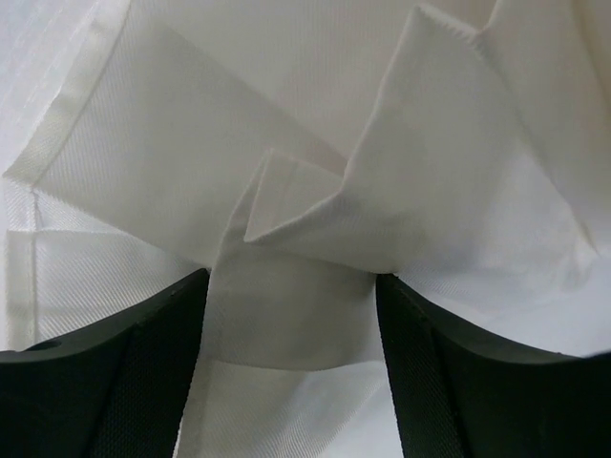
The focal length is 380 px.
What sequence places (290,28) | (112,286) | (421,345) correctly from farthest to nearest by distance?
(112,286) → (290,28) → (421,345)

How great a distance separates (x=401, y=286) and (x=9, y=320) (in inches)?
5.94

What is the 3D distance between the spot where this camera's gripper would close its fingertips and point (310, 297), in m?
0.017

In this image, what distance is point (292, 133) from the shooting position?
13.5 cm

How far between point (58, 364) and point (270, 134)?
98 mm

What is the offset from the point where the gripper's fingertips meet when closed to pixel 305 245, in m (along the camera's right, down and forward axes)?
(0.006, -0.011, -0.001)

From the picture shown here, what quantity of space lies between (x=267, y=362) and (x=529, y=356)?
4.57 inches

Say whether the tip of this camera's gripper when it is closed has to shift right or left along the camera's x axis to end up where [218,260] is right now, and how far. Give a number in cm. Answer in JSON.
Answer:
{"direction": "left", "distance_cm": 2.9}

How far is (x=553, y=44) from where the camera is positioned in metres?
0.130

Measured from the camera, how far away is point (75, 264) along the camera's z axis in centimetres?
14.6

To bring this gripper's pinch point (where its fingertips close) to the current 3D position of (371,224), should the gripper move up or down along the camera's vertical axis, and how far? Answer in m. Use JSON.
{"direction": "up", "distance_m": 0.020}

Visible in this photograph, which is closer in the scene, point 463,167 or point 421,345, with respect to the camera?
point 421,345

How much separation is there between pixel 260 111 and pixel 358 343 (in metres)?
0.106

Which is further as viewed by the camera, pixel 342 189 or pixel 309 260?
pixel 309 260

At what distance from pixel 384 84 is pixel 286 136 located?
0.038m

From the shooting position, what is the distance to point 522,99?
133 mm

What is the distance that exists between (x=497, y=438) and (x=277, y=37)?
12.4 cm

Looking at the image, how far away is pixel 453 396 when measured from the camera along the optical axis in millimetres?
69

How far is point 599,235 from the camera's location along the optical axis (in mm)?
161

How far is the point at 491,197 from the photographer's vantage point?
0.147 m

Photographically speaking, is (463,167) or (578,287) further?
(578,287)

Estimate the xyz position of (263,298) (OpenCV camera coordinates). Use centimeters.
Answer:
(-1.8, 2.7, 15.7)

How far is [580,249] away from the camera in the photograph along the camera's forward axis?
0.535ft

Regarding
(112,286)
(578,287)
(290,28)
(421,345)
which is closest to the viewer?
(421,345)

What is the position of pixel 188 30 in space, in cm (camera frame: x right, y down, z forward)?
(-3.8, -6.5, 12.0)

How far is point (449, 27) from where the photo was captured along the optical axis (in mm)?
122

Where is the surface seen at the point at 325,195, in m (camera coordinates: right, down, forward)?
(0.007, -0.014, 0.142)
